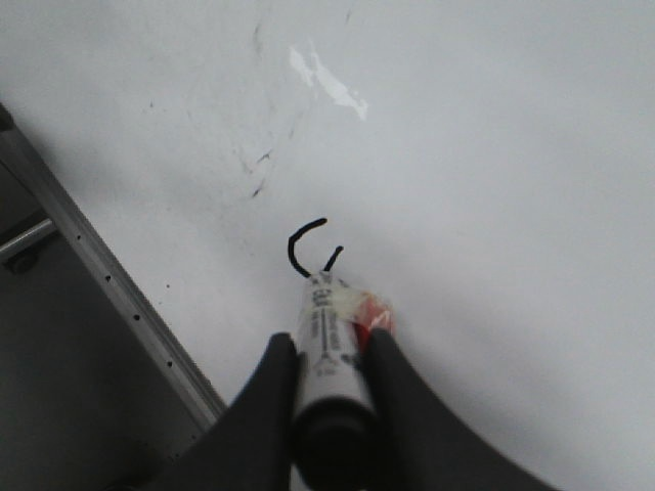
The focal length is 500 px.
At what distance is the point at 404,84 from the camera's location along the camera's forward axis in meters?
0.185

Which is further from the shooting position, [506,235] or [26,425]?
[26,425]

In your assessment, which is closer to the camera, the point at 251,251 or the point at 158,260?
the point at 251,251

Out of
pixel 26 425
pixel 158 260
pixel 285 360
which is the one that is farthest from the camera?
pixel 26 425

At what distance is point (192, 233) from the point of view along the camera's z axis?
9.68 inches

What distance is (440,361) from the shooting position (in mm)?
185

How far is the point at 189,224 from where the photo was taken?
9.69 inches

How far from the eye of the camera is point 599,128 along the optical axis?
6.07 inches

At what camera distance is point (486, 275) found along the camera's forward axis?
0.174 meters

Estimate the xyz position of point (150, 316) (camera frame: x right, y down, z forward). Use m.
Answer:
(-0.095, 0.043, 0.264)

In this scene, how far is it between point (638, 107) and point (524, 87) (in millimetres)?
33

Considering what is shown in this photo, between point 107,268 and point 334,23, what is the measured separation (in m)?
0.180

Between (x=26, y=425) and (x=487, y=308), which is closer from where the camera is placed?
(x=487, y=308)

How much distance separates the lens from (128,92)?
0.262 m

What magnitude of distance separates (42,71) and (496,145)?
0.273 meters

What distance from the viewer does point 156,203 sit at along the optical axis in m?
0.258

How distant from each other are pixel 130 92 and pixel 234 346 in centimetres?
14.2

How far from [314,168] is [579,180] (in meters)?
0.099

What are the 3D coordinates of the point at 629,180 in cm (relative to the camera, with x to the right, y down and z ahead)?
(8.9, -1.6, 15.1)

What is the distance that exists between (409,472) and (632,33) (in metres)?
0.146

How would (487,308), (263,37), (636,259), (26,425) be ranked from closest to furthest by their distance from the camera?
(636,259)
(487,308)
(263,37)
(26,425)

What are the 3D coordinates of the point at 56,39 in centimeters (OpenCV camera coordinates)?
(-15.9, -11.3, 29.2)

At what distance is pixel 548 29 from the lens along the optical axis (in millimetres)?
160
